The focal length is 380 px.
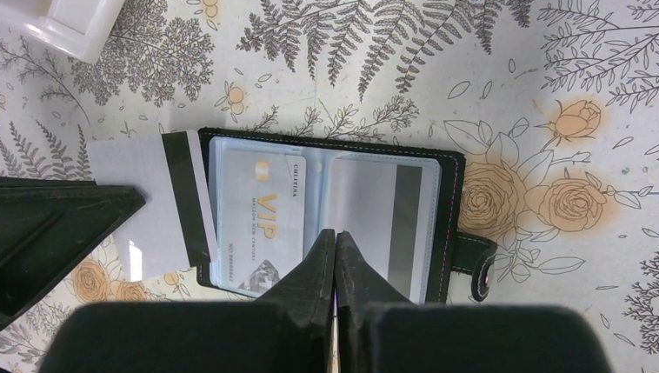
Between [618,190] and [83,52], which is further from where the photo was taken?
[83,52]

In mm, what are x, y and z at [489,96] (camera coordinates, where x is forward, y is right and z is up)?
(183, 79, 44)

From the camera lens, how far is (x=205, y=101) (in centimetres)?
23.7

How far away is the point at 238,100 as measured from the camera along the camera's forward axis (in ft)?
0.753

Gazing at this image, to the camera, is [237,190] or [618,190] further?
[237,190]

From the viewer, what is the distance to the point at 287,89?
0.218 metres

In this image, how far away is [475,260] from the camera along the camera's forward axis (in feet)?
0.622

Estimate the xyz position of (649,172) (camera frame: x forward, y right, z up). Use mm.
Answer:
(164, 144, 6)

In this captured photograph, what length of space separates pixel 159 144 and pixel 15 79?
0.184 metres

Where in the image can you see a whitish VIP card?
[257,220]

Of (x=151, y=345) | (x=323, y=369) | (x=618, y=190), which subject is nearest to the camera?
(x=151, y=345)

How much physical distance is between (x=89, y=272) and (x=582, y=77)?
0.345 m

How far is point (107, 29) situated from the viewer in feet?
0.724

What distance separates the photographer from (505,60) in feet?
0.587

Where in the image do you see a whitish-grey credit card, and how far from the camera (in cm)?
[152,203], 20.8 cm

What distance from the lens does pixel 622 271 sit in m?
0.172

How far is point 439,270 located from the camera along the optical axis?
0.638 ft

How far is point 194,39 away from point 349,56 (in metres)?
0.101
